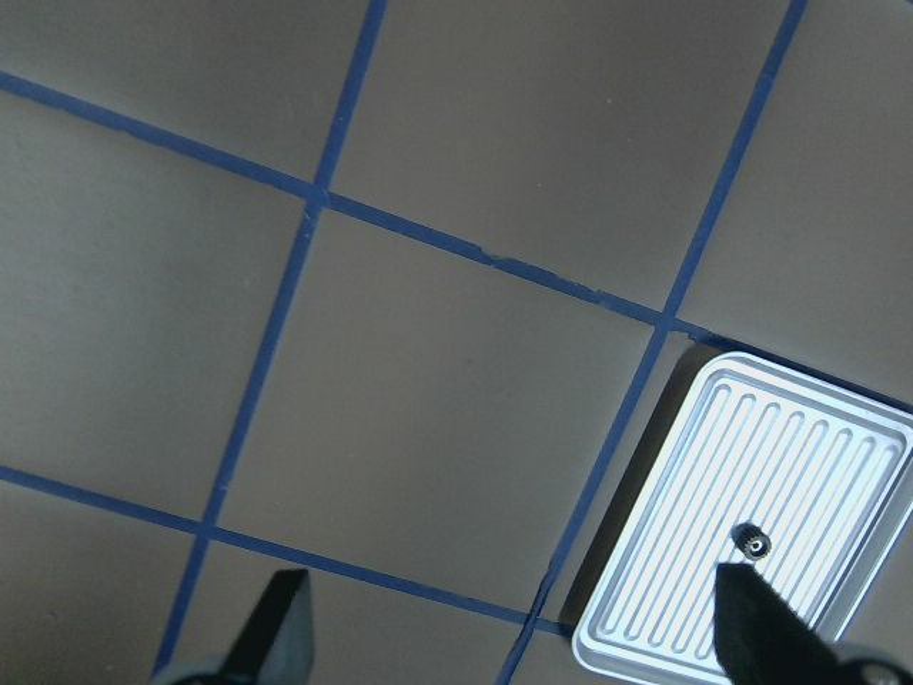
How far in front of the end effector tip, along its axis, is the ribbed metal tray at (788, 453)? No need to be exact. Tell me briefly.
Looks like 31 cm.
Is the ribbed metal tray at (788, 453) positioned to the left or right of the gripper in this frame? Tell me briefly.
Right, as far as I can tell.
